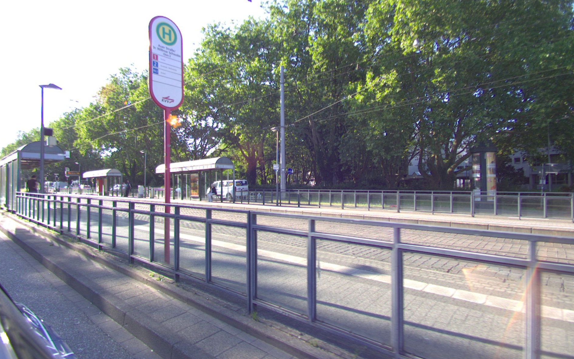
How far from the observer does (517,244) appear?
7735mm

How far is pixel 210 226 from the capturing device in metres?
11.1

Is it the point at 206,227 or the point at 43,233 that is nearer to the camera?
the point at 43,233

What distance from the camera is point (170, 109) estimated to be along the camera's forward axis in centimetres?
452

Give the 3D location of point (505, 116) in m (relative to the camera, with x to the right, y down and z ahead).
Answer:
(14.50, -4.03, 20.26)

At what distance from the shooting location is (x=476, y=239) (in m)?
8.56

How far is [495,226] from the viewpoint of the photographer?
8.89m

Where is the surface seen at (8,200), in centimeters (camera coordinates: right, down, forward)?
(-1256, 91, 1340)

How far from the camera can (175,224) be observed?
39.0 feet

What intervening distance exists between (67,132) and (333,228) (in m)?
81.4

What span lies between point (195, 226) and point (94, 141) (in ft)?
152

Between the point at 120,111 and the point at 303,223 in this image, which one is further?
the point at 120,111

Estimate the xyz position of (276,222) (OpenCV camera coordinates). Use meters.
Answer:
(-0.45, 1.74, 12.62)

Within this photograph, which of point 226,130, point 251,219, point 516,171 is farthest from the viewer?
point 516,171

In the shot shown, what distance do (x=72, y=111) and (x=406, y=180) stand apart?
85.2 meters

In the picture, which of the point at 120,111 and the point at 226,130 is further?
the point at 120,111

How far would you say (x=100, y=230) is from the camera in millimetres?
8374

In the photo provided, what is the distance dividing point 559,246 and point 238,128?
25261 mm

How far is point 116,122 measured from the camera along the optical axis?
44.9 m

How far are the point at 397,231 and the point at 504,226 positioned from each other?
9.46 ft

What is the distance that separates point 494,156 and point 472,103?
4.01m

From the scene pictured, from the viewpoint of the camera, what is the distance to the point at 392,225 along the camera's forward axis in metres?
10.9

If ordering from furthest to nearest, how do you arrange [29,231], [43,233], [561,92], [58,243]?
[561,92]
[29,231]
[43,233]
[58,243]
